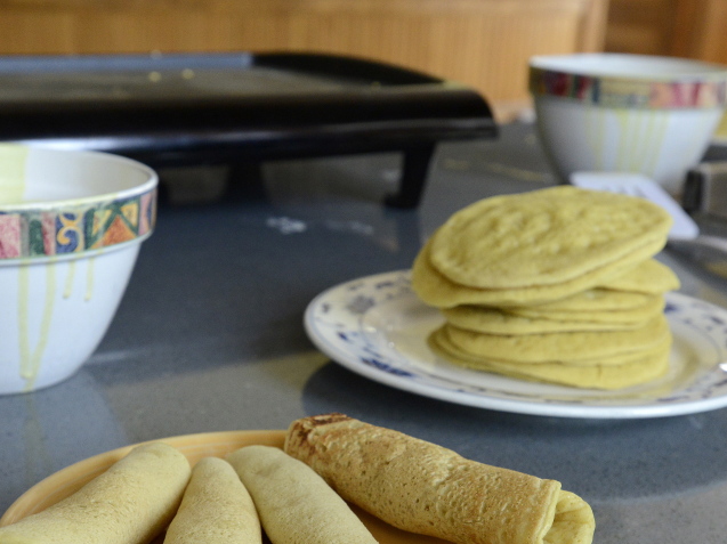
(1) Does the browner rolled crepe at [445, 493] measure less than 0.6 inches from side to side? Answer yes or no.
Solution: No
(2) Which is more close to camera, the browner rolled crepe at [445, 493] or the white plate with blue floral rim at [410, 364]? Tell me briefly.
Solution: The browner rolled crepe is nearer the lens.
